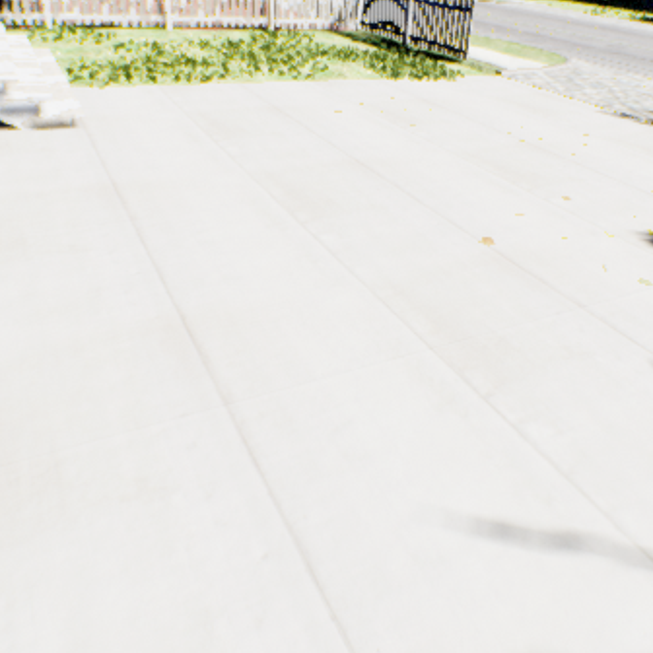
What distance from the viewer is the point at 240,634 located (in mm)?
2250

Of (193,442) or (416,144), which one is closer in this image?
(193,442)

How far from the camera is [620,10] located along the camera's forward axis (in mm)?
30720

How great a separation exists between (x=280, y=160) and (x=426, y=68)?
6.22 meters

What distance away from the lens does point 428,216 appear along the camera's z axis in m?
5.45

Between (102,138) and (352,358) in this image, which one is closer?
(352,358)

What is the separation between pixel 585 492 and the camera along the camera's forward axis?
9.13 feet

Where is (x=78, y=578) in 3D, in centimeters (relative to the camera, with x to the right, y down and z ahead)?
(-88, 90, 243)

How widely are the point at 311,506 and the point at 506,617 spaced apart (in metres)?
0.87

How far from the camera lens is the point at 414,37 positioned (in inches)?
551

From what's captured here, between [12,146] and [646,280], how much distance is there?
20.4ft

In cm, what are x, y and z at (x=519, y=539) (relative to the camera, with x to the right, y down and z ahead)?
(81, 86, 257)

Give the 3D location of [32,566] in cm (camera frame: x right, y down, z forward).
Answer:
(-107, 87, 248)

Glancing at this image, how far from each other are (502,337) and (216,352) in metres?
1.74

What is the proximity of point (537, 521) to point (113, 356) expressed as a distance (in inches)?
93.0

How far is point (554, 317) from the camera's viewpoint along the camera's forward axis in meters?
4.05

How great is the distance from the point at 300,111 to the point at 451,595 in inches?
289

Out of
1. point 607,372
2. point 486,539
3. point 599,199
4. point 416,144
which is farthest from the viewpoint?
point 416,144

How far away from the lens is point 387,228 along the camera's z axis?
17.1ft

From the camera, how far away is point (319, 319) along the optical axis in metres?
3.96

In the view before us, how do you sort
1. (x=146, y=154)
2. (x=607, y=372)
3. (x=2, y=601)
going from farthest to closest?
(x=146, y=154) > (x=607, y=372) > (x=2, y=601)

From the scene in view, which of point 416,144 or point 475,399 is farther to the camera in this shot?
point 416,144

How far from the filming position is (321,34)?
610 inches
